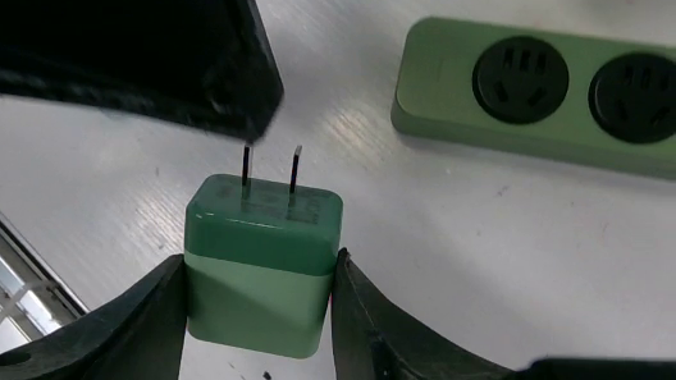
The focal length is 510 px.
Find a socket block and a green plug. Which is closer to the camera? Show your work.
Socket block: pixel (620, 92), depth ≈ 19.3 cm
Green plug: pixel (261, 239), depth ≈ 12.7 cm
Depths: 12.7 < 19.3
Closer: green plug
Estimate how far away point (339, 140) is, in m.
0.243
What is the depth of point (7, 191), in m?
0.274
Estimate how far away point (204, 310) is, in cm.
14.1
